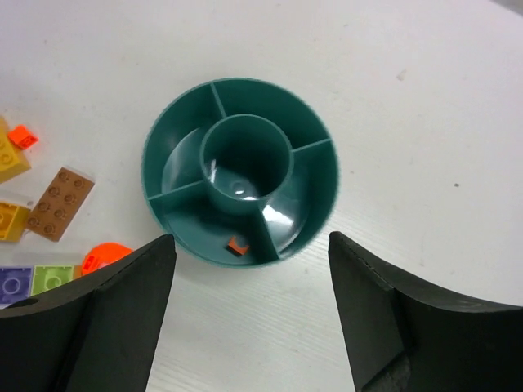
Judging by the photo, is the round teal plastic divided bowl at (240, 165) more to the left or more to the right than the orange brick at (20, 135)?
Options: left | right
right
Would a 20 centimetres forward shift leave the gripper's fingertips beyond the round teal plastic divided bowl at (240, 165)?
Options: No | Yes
Yes
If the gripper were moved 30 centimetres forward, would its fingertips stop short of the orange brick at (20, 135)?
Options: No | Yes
No
